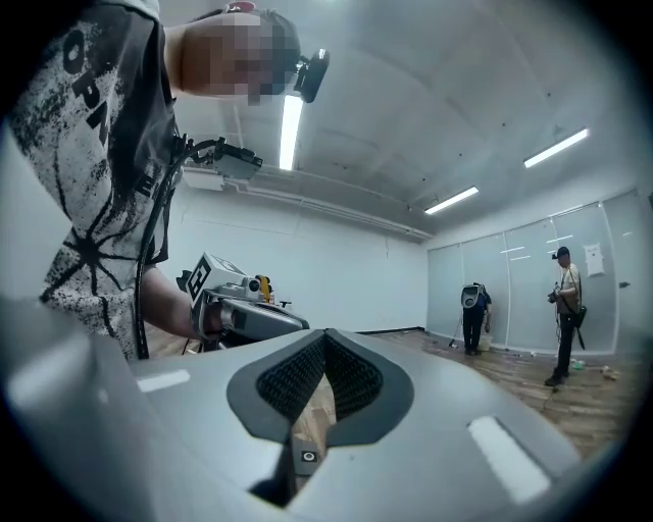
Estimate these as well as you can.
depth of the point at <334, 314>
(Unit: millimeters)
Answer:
approx. 3369 millimeters
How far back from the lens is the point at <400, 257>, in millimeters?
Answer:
approx. 4208 millimeters
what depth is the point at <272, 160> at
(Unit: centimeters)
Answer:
approx. 296.5 centimeters
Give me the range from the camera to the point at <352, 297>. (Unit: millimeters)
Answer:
approx. 3566 millimeters
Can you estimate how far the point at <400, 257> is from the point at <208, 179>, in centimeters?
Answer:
approx. 509.6 centimeters
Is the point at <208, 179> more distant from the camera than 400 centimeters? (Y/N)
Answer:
N
